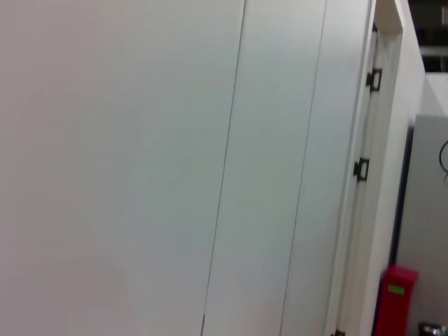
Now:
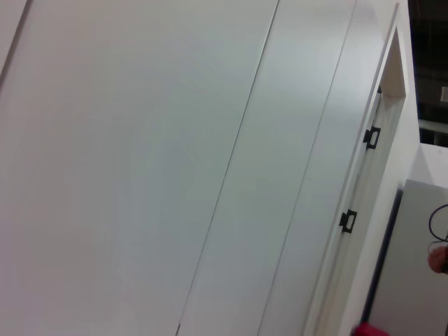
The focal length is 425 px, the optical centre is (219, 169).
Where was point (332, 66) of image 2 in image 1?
[318, 25]
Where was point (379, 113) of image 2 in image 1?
[378, 52]
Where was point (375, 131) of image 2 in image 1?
[377, 72]
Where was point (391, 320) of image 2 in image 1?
[419, 256]
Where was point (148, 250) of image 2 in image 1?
[157, 258]
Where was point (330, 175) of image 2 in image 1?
[334, 133]
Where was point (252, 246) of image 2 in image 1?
[264, 224]
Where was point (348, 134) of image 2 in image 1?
[347, 88]
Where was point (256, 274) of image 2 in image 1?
[273, 248]
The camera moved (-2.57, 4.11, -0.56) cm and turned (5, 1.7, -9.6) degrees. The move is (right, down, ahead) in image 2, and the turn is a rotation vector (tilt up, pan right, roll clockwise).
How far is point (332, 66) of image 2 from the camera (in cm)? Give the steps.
Match in image 1: (318, 25)
Lens distortion: small
Without the rotation = (318, 25) rotated by (-5, -1.7, 9.6) degrees = (322, 83)
Disparity in y = 83 - 66 = 17 px
Pixels from centre = 83 - 169 = -86 px
Depth = (focal length * move down - pixels from centre * move ahead) / disparity = (425 * 4.11 - (-86) * (-0.56)) / 17 = (1746.75 - 48.16) / 17 = 1698.59 / 17 = 99.9 cm
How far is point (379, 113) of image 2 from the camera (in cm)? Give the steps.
Match in image 1: (378, 52)
Lens distortion: small
Without the rotation = (378, 52) rotated by (-5, -1.7, 9.6) degrees = (375, 118)
Disparity in y = 118 - 113 = 5 px, too small to triangulate
Estimated depth: about 237.1 cm
